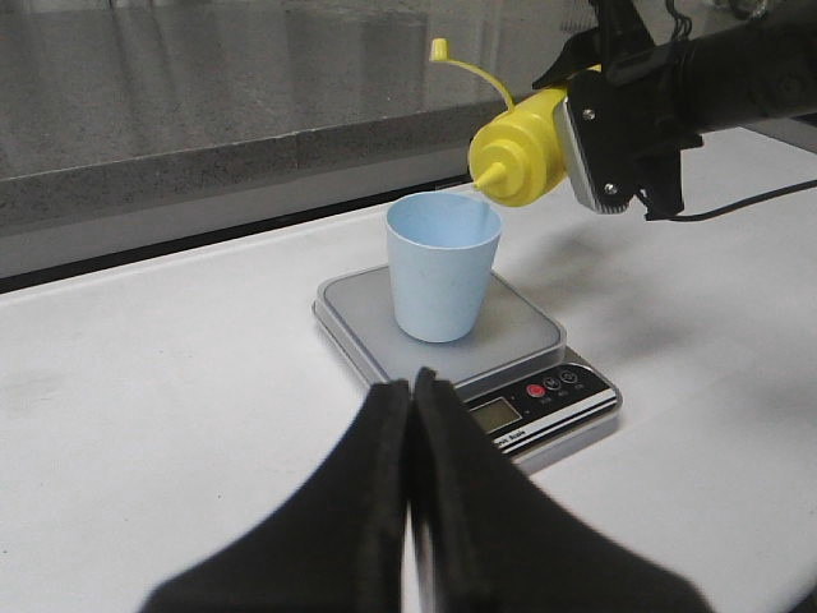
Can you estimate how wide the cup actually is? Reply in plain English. Roughly 64 millimeters.
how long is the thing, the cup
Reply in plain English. Looks like 102 millimeters.
